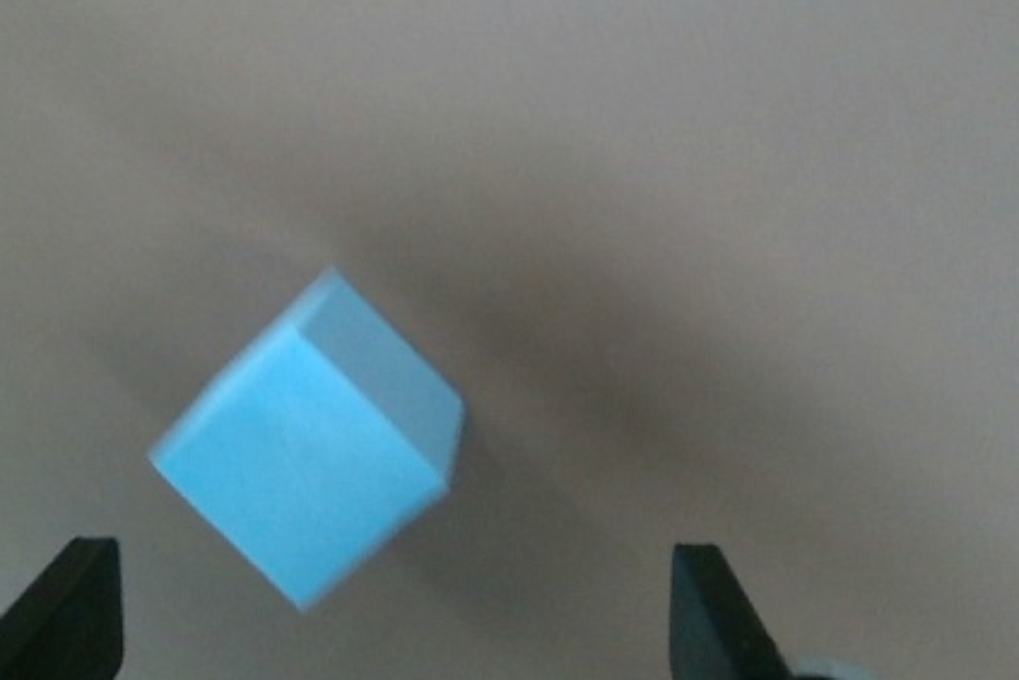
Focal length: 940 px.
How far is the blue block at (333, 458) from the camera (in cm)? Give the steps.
True size ≈ 5.7 cm
Edges: (235, 360), (402, 527)
Size in the image = sqrt((402 - 235)^2 + (527 - 360)^2) = 236 px
Distance = focal length * true size / size in the image = 940 * 5.7 / 236 = 22.7 cm
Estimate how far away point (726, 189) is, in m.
0.29
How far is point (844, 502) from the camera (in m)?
0.31
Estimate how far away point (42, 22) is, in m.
0.30
